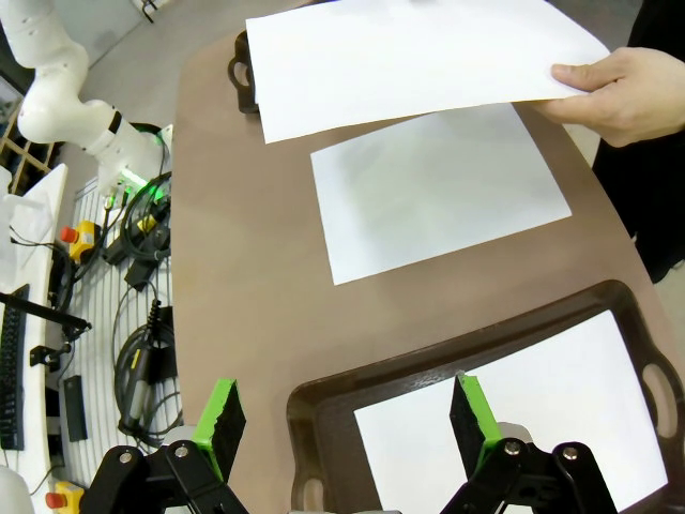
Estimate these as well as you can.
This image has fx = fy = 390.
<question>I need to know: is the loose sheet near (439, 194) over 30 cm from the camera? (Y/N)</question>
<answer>Y</answer>
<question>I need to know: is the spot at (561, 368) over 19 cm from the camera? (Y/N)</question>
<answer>Y</answer>
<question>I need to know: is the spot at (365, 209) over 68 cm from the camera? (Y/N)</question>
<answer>N</answer>
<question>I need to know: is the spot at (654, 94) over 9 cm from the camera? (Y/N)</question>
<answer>Y</answer>
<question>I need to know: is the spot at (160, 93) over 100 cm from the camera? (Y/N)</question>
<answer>Y</answer>
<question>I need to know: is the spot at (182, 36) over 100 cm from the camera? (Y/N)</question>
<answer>Y</answer>
